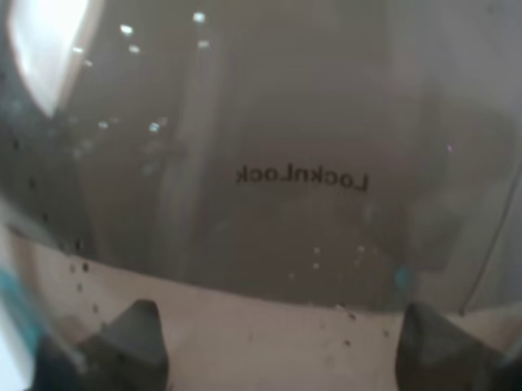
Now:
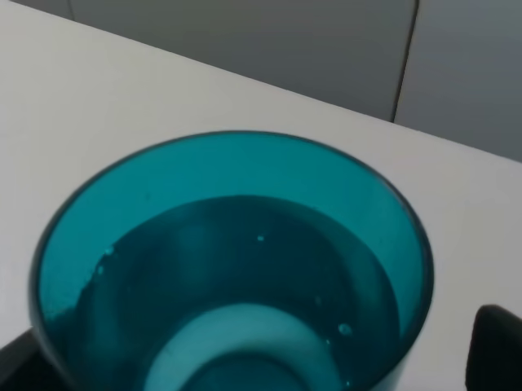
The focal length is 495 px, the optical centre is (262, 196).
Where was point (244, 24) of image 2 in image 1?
out of view
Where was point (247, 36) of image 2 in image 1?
out of view
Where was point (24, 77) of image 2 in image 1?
out of view
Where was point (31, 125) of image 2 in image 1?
out of view
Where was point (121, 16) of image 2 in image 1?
out of view
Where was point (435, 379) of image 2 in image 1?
out of view
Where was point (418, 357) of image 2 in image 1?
out of view
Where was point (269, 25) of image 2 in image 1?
out of view
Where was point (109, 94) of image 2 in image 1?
out of view
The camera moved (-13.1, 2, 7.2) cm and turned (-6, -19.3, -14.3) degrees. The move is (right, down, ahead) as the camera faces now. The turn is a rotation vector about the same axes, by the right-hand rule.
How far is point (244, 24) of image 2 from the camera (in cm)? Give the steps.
In image 1: out of view, so can't triangulate
Depth: about 46.9 cm
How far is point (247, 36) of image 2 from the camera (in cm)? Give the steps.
In image 1: out of view, so can't triangulate
Depth: about 47.7 cm
